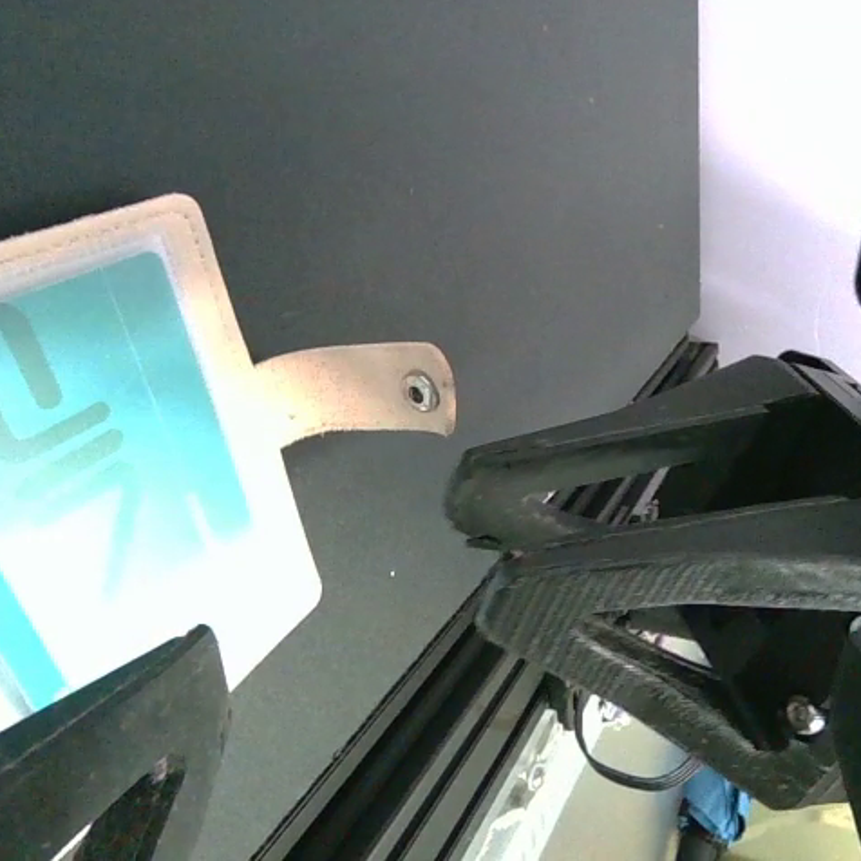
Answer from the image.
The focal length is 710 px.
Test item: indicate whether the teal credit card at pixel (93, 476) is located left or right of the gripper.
left

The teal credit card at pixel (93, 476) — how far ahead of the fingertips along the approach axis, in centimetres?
3.5

